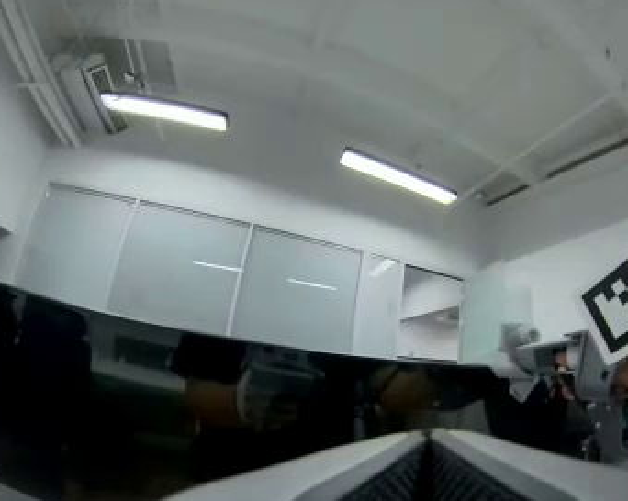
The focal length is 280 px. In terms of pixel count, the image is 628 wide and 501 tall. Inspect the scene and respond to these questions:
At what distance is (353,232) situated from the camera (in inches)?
120.82

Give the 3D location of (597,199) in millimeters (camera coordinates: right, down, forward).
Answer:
(2686, -666, 1788)

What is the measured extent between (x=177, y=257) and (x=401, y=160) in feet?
8.824

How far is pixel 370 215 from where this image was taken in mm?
3172

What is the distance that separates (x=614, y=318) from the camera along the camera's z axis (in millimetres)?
106

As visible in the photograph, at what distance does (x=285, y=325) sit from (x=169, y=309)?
3.458ft

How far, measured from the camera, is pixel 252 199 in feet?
9.790

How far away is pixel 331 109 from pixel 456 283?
2526 mm

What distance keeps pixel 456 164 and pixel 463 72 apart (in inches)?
50.63

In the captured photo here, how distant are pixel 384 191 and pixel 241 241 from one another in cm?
172.4

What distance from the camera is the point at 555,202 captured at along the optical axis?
7.686 ft

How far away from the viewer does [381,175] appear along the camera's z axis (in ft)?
8.137

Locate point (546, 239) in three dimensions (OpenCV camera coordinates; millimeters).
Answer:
(2491, -221, 2328)

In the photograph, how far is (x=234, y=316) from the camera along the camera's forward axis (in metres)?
2.584

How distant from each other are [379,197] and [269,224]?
1.309 m

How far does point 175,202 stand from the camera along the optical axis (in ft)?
9.311

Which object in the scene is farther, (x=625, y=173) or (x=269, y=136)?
(x=269, y=136)

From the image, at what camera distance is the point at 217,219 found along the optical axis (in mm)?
2858

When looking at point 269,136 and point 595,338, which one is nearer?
point 595,338

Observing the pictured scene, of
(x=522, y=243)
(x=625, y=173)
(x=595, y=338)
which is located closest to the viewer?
(x=595, y=338)

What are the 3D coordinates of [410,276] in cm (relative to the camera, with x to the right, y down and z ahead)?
(109.4, 28.4, 304.9)

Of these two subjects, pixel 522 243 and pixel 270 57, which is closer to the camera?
pixel 270 57

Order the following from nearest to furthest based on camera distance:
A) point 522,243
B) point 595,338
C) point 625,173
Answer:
point 595,338, point 625,173, point 522,243
